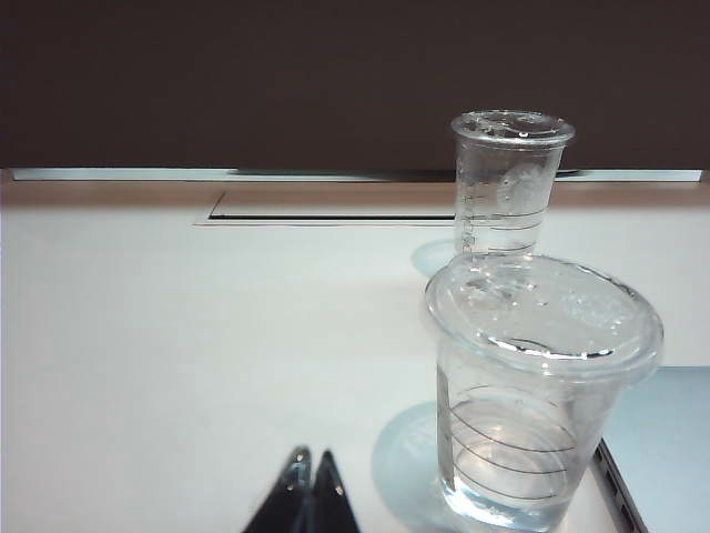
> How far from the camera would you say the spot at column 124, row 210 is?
It's 0.620 metres away.
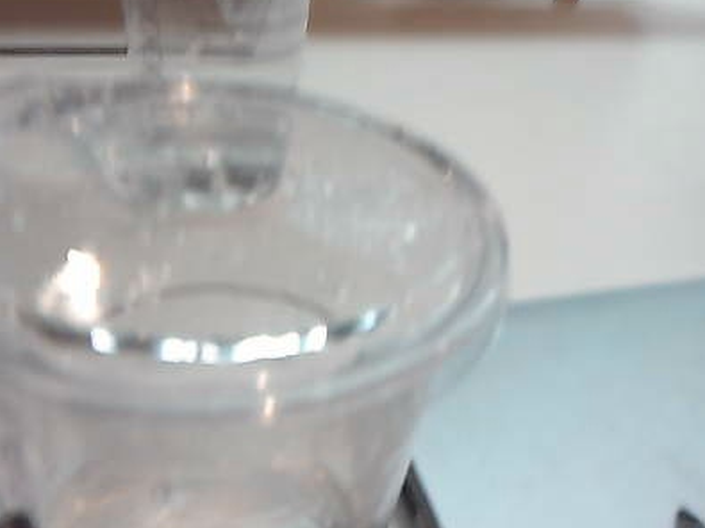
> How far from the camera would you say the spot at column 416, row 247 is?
It's 0.361 metres away.
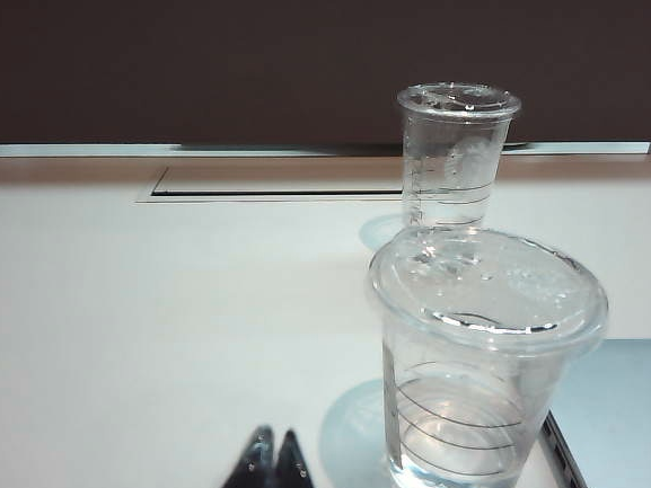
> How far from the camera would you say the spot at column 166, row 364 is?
It's 0.347 metres away.
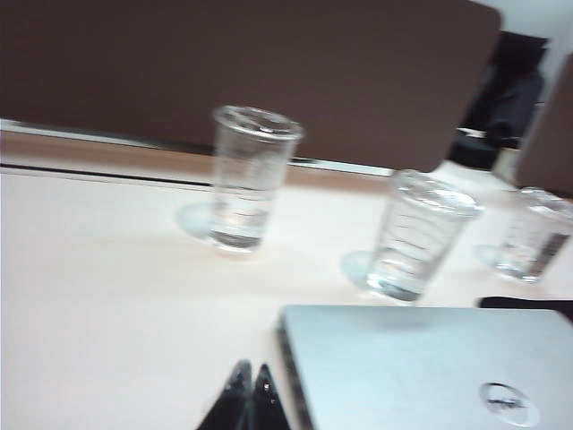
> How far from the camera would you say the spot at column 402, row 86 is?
It's 0.764 metres away.
